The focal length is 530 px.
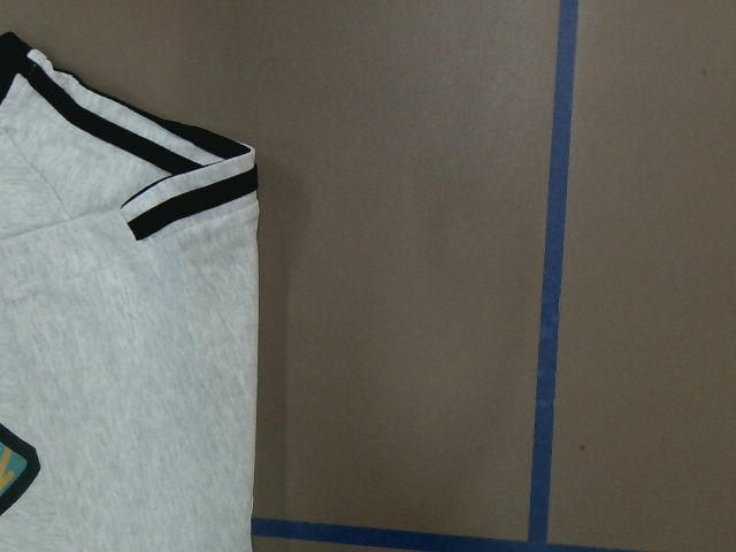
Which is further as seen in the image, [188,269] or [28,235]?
[28,235]

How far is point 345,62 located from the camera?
0.303m

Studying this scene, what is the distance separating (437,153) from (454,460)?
16.9 centimetres

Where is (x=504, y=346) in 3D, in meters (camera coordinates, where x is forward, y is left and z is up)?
(0.290, -0.073, -0.039)

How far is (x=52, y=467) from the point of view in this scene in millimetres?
295

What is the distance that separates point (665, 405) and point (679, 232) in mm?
93

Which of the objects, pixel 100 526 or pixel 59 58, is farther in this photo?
pixel 59 58

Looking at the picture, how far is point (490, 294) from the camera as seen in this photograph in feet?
0.956

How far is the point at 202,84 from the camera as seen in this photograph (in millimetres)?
306

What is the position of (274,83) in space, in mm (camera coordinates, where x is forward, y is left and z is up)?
(304, 54, 109)

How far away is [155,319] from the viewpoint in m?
0.287

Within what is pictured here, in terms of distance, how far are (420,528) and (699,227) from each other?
22.2 centimetres

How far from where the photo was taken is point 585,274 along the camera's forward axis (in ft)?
0.949

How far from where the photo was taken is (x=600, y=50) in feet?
0.969

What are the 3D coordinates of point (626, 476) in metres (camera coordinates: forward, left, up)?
(0.282, -0.137, -0.108)

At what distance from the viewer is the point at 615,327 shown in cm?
28.7

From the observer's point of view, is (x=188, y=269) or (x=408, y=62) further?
(x=408, y=62)

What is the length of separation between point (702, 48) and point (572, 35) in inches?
2.81

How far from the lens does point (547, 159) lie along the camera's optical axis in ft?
0.964

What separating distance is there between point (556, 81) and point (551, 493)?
0.740 ft

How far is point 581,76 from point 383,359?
7.54 inches
